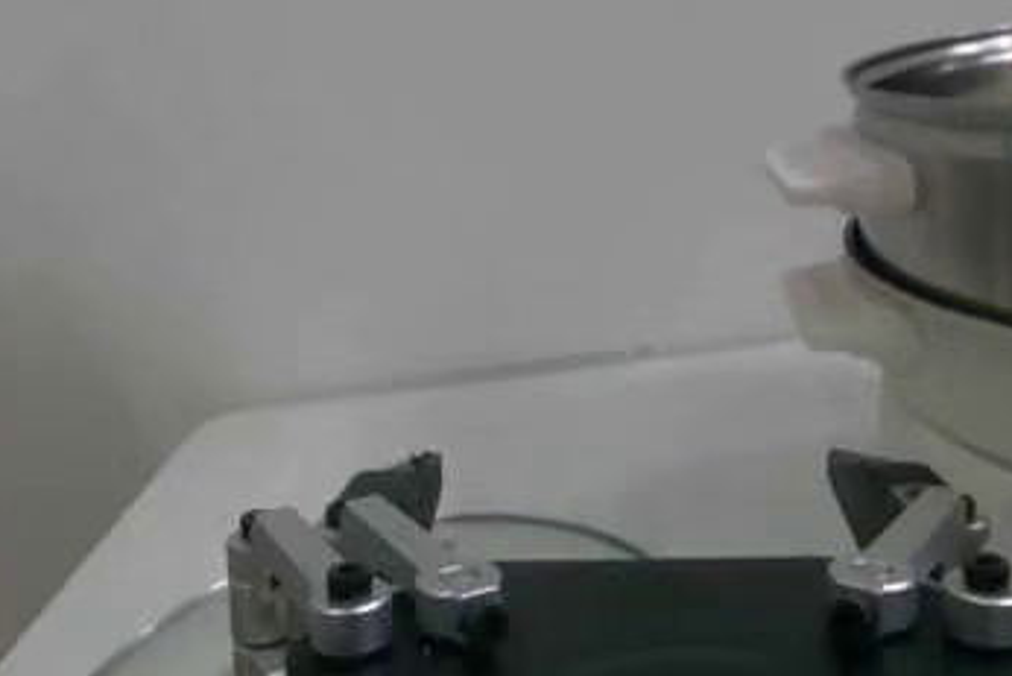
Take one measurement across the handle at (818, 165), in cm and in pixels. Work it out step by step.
True span ≈ 5.9 cm
Endpoints: (766, 160), (915, 177)
Span in the image = √((915 - 766)² + (177 - 160)²) = 150 px
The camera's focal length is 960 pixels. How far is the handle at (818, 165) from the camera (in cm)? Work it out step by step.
Depth = focal length · true span / span in the image = 960 · 5.9 / 150 = 37.8 cm
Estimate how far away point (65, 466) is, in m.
0.73
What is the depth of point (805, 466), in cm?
53.3
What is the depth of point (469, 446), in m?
0.60
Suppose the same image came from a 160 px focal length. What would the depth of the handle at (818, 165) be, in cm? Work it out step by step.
Depth = focal length · true span / span in the image = 160 · 5.9 / 150 = 6.3 cm
